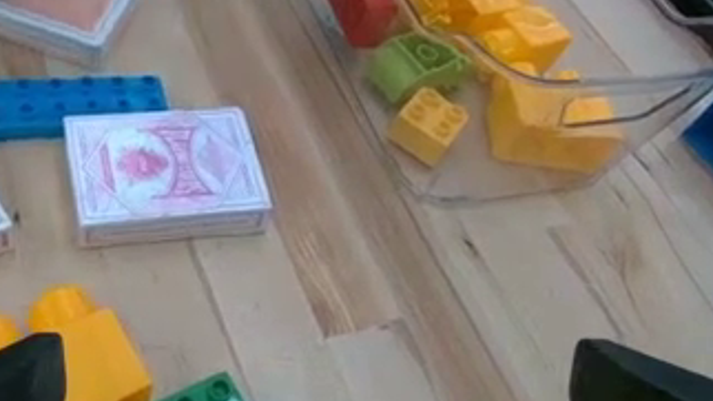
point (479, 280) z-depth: 39cm
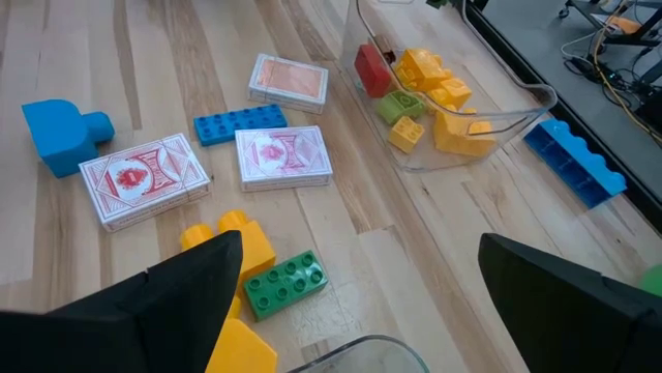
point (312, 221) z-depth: 33cm
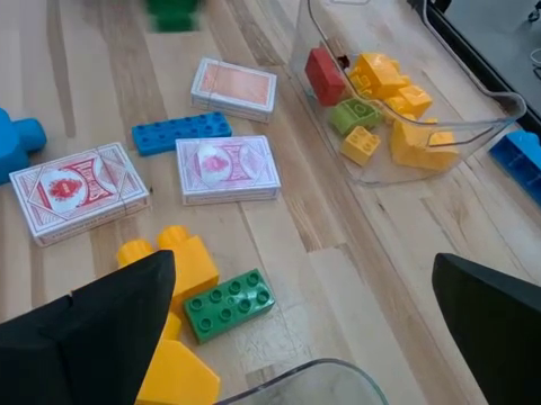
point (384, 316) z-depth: 32cm
